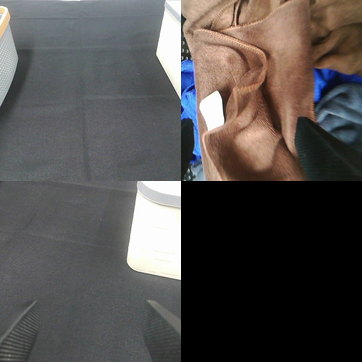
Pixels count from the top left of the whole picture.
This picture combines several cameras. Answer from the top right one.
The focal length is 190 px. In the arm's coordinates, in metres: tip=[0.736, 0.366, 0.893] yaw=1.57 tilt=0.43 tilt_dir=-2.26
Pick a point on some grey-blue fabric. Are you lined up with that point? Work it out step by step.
Grey-blue fabric: at (342, 106)
Spot straight below the gripper: (265, 109)
Error right in the picture ≈ 0.073 m
Error up in the picture ≈ 0.002 m
Picture right, in the arm's axes = (cos(yaw), sin(yaw)) = (cos(1.57), sin(1.57)) = (0.001, 1.000)
Picture up, in the arm's axes = (-sin(yaw), cos(yaw)) = (-1.000, 0.001)
Move = error right · picture right + error up · picture up = 0.073 · (0.001, 1.000) + 0.002 · (-1.000, 0.001) = (-0.002, 0.073) m
Goal = tip + move = (0.736, 0.366) + (-0.002, 0.073) = (0.734, 0.439) m
Distance to move = √((-0.002)² + 0.073²) = 0.073 m
Lined up (within 0.02 m)? 0.073 ≥ 0.02, so no
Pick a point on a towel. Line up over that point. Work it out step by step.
Towel: at (248, 75)
Spot straight below the gripper: (265, 109)
Error right in the picture ≈ -0.018 m
Error up in the picture ≈ 0.032 m
Picture right, in the arm's axes = (cos(yaw), sin(yaw)) = (cos(1.57), sin(1.57)) = (0.001, 1.000)
Picture up, in the arm's axes = (-sin(yaw), cos(yaw)) = (-1.000, 0.001)
Move = error right · picture right + error up · picture up = -0.018 · (0.001, 1.000) + 0.032 · (-1.000, 0.001) = (-0.032, -0.018) m
Goal = tip + move = (0.736, 0.366) + (-0.032, -0.018) = (0.704, 0.348) m
Distance to move = √((-0.032)² + (-0.018)²) = 0.037 m
Lined up to begin with (within 0.02 m)? 0.037 ≥ 0.02, so no
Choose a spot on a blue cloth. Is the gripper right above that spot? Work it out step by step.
Blue cloth: at (185, 86)
Spot straight below the gripper: (265, 109)
Error right in the picture ≈ -0.104 m
Error up in the picture ≈ 0.014 m
Picture right, in the arm's axes = (cos(yaw), sin(yaw)) = (cos(1.57), sin(1.57)) = (0.001, 1.000)
Picture up, in the arm's axes = (-sin(yaw), cos(yaw)) = (-1.000, 0.001)
Move = error right · picture right + error up · picture up = -0.104 · (0.001, 1.000) + 0.014 · (-1.000, 0.001) = (-0.014, -0.104) m
Goal = tip + move = (0.736, 0.366) + (-0.014, -0.104) = (0.722, 0.262) m
Distance to move = √((-0.014)² + (-0.104)²) = 0.105 m
Lined up (within 0.02 m)? 0.105 ≥ 0.02, so no
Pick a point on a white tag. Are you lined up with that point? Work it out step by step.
White tag: at (211, 110)
Spot straight below the gripper: (265, 109)
Error right in the picture ≈ -0.050 m
Error up in the picture ≈ -0.002 m
Picture right, in the arm's axes = (cos(yaw), sin(yaw)) = (cos(1.57), sin(1.57)) = (0.001, 1.000)
Picture up, in the arm's axes = (-sin(yaw), cos(yaw)) = (-1.000, 0.001)
Move = error right · picture right + error up · picture up = -0.050 · (0.001, 1.000) + (-0.002) · (-1.000, 0.001) = (0.002, -0.050) m
Goal = tip + move = (0.736, 0.366) + (0.002, -0.050) = (0.738, 0.316) m
Distance to move = √(0.002² + (-0.050)²) = 0.050 m
Lined up (within 0.02 m)? 0.050 ≥ 0.02, so no
